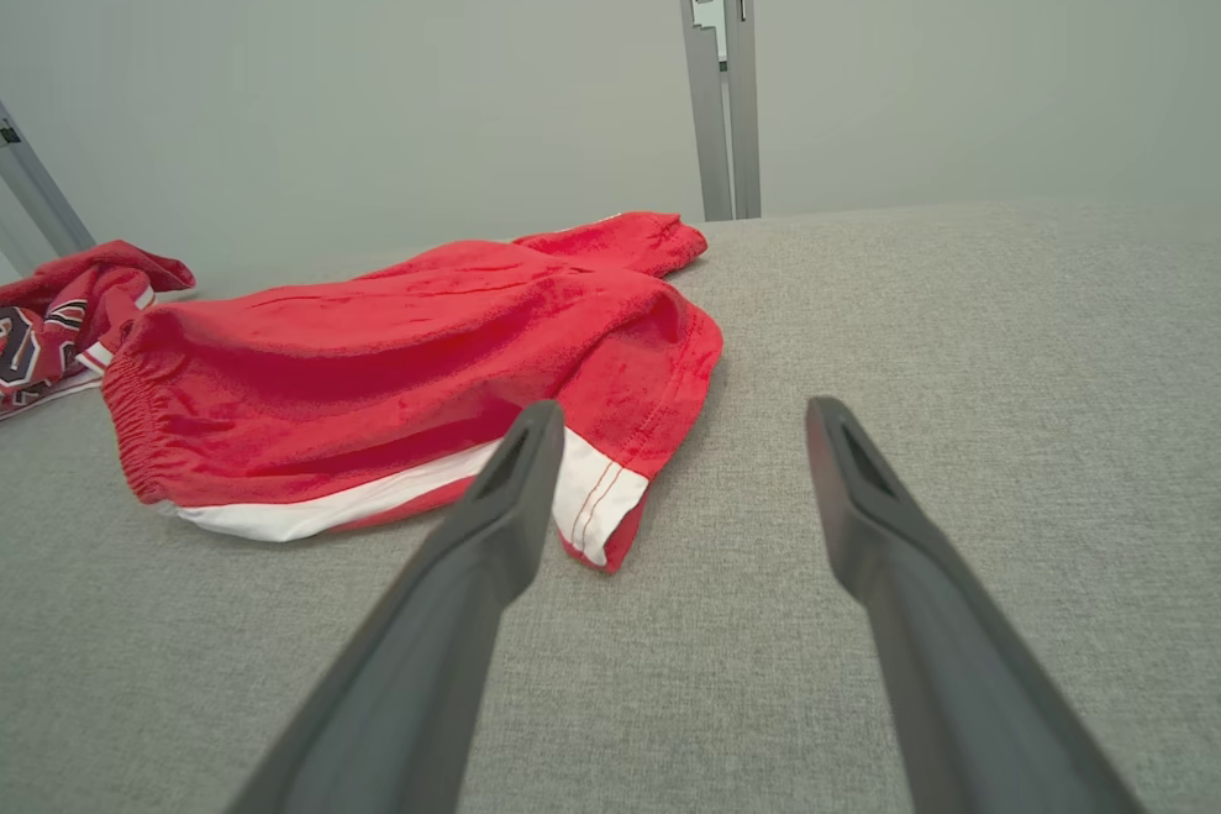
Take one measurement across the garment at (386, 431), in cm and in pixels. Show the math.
Actual size ~ 26.4 cm
Edges: (127, 475), (707, 377)
Size in the image = sqrt((707 - 127)**2 + (475 - 377)**2) = 588 px
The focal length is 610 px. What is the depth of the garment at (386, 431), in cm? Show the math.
Depth = focal length * actual size / size in the image = 610 * 26.4 / 588 = 27.4 cm
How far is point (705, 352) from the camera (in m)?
0.292
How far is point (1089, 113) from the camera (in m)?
0.673
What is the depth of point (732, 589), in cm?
22.1
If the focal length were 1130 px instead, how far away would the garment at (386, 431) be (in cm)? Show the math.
Depth = focal length * actual size / size in the image = 1130 * 26.4 / 588 = 50.7 cm
